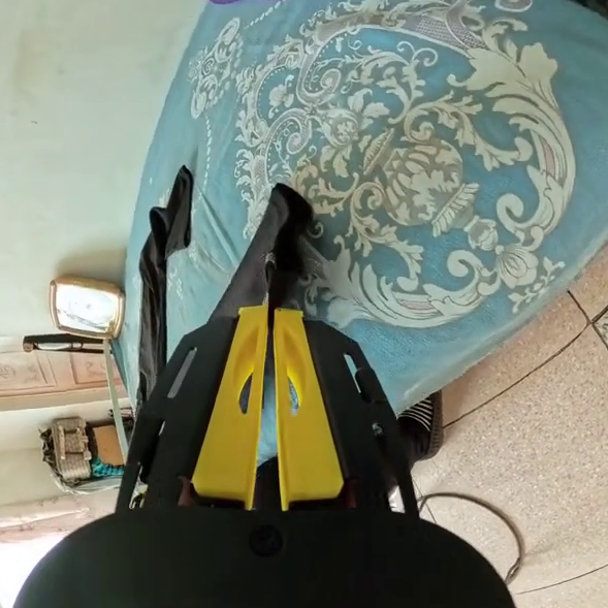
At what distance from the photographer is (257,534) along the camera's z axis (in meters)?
0.04

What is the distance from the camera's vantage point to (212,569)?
36 millimetres

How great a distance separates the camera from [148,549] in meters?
0.04

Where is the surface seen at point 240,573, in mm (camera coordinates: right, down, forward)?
(-9, 47, 36)

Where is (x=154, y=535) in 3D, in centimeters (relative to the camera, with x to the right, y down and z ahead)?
(-2.7, 4.4, 3.9)

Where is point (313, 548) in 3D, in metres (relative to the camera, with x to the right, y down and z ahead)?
(0.003, 0.045, 0.042)

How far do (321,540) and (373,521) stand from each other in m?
0.01

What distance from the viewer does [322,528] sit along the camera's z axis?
1.81 inches

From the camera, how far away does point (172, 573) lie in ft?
0.11

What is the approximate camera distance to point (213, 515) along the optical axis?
0.04 meters

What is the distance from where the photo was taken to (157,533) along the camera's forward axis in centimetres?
3.9

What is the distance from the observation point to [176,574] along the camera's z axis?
34 mm

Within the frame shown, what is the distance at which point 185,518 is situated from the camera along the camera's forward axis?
1.70 inches
